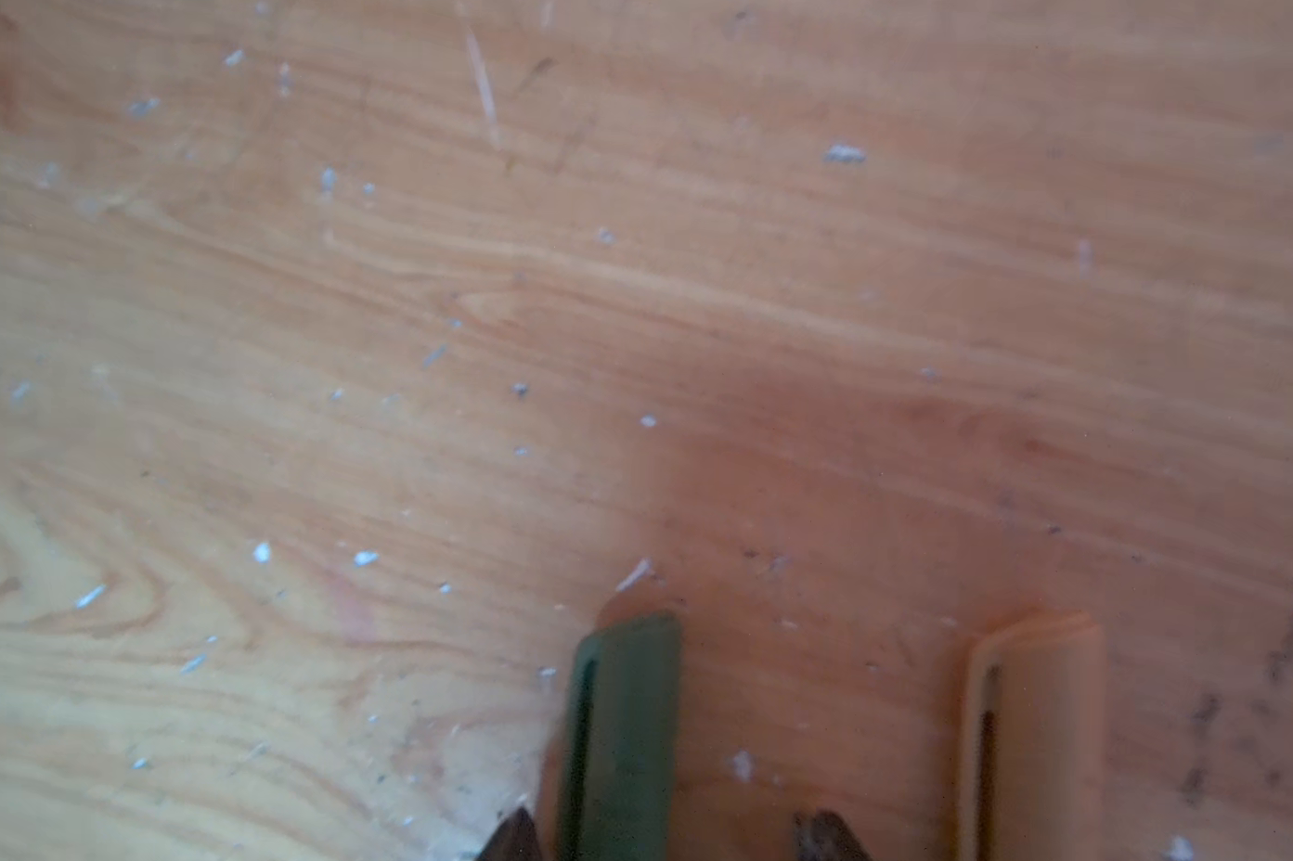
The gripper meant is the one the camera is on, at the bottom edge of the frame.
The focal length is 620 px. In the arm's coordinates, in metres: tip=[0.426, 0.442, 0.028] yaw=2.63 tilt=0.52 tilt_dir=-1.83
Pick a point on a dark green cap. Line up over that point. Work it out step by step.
Dark green cap: pixel (617, 822)
Where the gripper would land: (662, 847)
Offset right in the image ≈ -0.006 m
Offset up in the image ≈ 0.006 m
Image right, in the arm's axes = (cos(yaw), sin(yaw)) = (cos(2.63), sin(2.63)) = (-0.872, 0.490)
Image up, in the arm's axes = (-sin(yaw), cos(yaw)) = (-0.490, -0.872)
Move = offset right × image right + offset up × image up = -0.006 × (-0.872, 0.490) + 0.006 × (-0.490, -0.872) = (0.002, -0.008) m
Target = tip + move = (0.426, 0.442) + (0.002, -0.008) = (0.428, 0.434) m
Distance to move = √(0.002² + (-0.008)²) = 0.008 m
Lined up to begin with (within 0.02 m)? 0.008 < 0.02, so yes
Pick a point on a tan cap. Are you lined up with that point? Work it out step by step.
Tan cap: pixel (1030, 822)
Where the gripper would land: (662, 847)
Offset right in the image ≈ 0.053 m
Offset up in the image ≈ 0.007 m
Image right, in the arm's axes = (cos(yaw), sin(yaw)) = (cos(2.63), sin(2.63)) = (-0.872, 0.490)
Image up, in the arm's axes = (-sin(yaw), cos(yaw)) = (-0.490, -0.872)
Move = offset right × image right + offset up × image up = 0.053 × (-0.872, 0.490) + 0.007 × (-0.490, -0.872) = (-0.050, 0.020) m
Target = tip + move = (0.426, 0.442) + (-0.050, 0.020) = (0.376, 0.462) m
Distance to move = √((-0.050)² + 0.020²) = 0.054 m
Lined up (within 0.02 m)? 0.054 ≥ 0.02, so no
